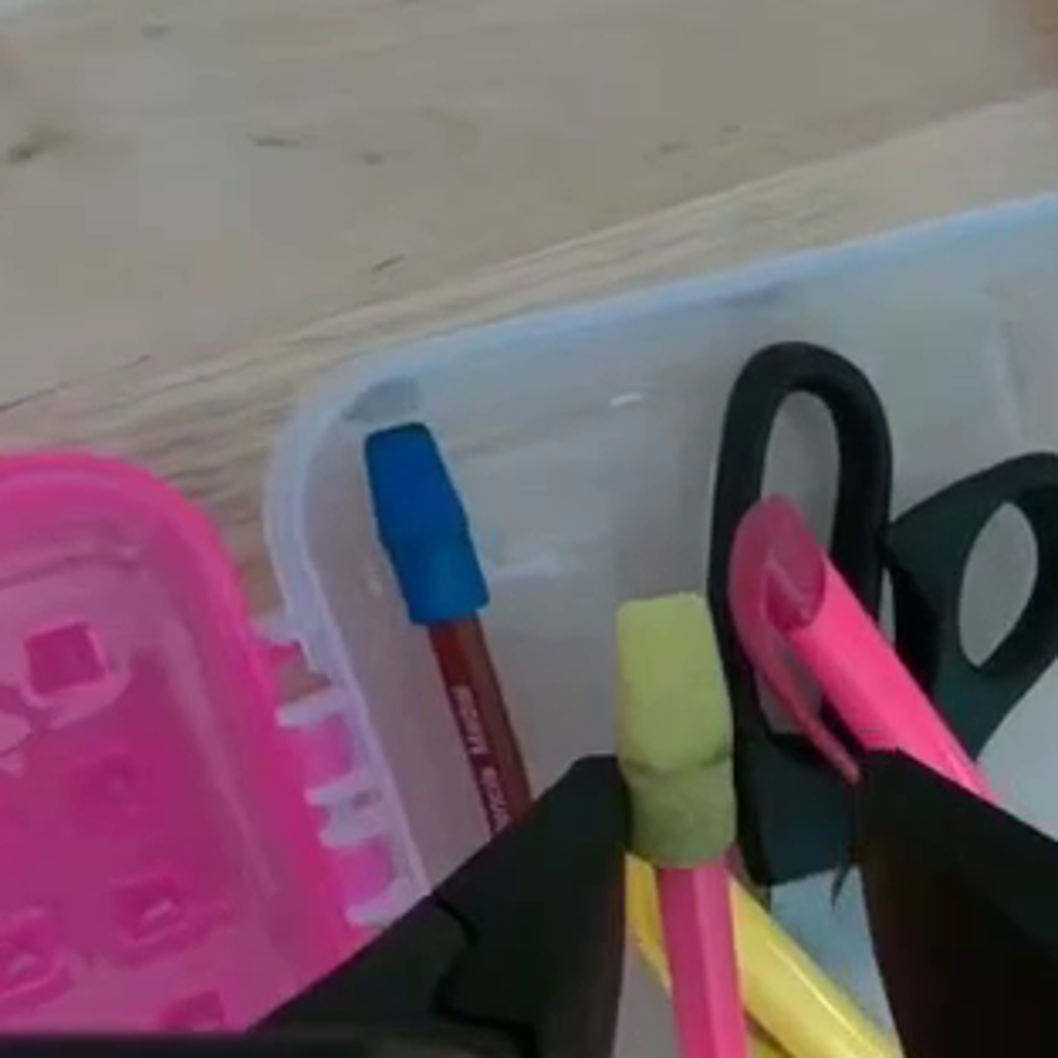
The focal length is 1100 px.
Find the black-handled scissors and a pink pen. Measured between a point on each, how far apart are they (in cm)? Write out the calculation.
Black-handled scissors: pixel (944, 613), depth ≈ 16.5 cm
Pink pen: pixel (846, 664), depth ≈ 14.9 cm
Offset across the image ≈ 1.9 cm
Depth offset = 16.5 - 14.9 = 1.6 cm
Total distance = sqrt(offset across the image^2 + depth offset^2) = sqrt(1.9^2 + 1.6^2) = 2.5 cm
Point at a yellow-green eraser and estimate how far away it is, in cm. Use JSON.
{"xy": [677, 772], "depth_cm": 10.6}
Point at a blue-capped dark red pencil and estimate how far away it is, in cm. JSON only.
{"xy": [451, 640], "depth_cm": 14.6}
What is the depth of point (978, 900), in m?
0.076
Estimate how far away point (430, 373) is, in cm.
16.0
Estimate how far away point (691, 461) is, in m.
0.172
